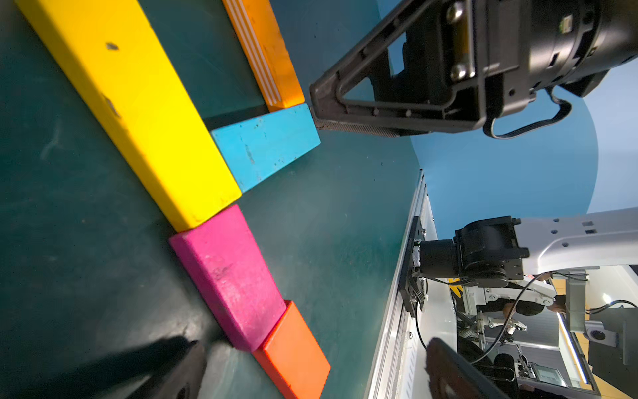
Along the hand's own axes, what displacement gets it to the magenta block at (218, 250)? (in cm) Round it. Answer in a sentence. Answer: 4 cm left, 3 cm up and 1 cm forward to get there.
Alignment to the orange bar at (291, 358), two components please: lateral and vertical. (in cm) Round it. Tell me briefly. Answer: About 1 cm left and 3 cm down.
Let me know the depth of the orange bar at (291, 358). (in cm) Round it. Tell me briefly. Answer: 12 cm, roughly.
